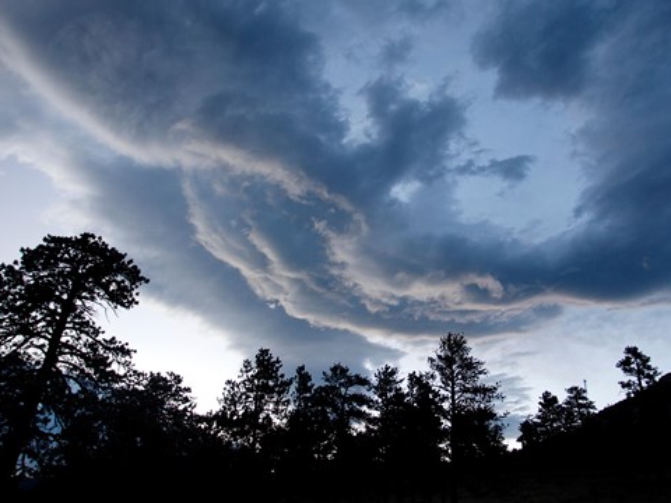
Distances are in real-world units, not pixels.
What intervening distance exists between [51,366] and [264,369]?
2690cm

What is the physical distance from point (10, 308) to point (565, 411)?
63.7 meters

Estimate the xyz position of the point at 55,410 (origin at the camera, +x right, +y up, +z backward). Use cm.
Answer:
(-1147, -656, -1906)

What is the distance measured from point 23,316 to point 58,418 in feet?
15.4

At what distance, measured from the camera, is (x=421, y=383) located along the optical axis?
36768mm

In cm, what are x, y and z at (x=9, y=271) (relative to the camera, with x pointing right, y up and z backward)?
(-1395, -87, -2007)

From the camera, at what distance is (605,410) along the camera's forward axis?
118ft

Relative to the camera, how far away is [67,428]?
18882 millimetres

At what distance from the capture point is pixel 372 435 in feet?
130

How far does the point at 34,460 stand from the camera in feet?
60.2

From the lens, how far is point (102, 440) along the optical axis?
61.9 feet

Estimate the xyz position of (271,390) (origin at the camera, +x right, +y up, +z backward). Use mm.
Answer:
(-6273, -14182, -44926)

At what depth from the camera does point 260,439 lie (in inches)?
1617

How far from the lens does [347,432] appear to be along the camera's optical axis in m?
41.8

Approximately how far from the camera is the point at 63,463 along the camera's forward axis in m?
18.5

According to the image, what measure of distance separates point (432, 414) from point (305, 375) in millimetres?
20072

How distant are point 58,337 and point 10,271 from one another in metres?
3.44

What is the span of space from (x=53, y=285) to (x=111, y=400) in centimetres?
586
